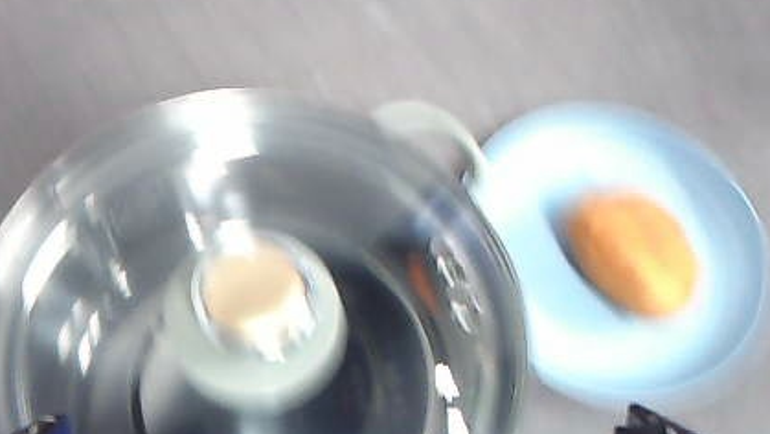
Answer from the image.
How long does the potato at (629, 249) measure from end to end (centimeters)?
~9.1 cm.

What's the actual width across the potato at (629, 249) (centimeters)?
~6.2 cm.

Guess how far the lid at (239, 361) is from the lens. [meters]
~0.317 m.

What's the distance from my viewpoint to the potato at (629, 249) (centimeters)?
~49.7 cm.

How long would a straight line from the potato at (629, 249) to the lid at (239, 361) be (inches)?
~11.0 in.

